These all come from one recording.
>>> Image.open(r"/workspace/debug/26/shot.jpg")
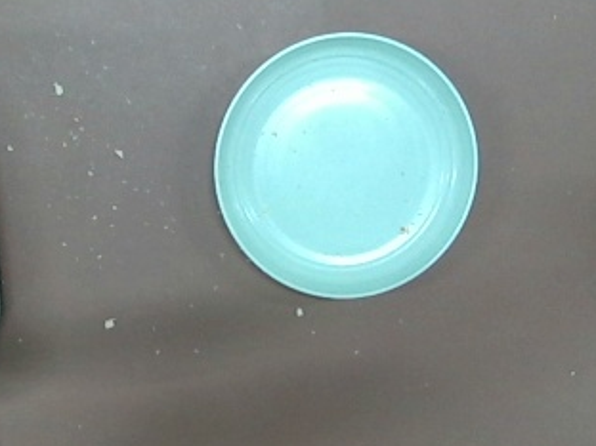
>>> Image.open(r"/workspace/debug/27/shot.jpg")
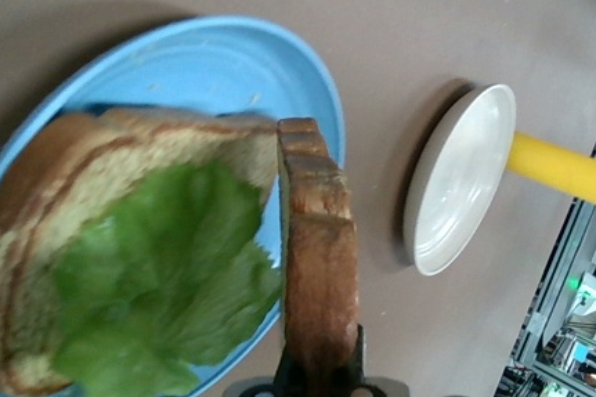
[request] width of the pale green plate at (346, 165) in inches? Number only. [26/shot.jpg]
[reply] 7.9
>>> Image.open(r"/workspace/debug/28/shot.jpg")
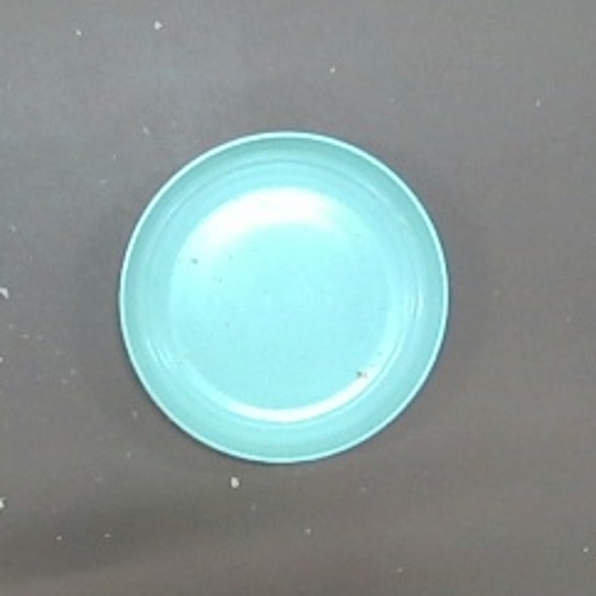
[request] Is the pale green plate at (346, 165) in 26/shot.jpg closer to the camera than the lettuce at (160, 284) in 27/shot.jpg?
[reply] No
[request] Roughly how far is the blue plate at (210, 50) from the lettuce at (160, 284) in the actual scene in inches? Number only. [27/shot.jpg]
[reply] 4.0
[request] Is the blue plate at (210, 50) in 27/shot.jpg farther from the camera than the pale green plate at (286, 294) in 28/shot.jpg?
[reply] No
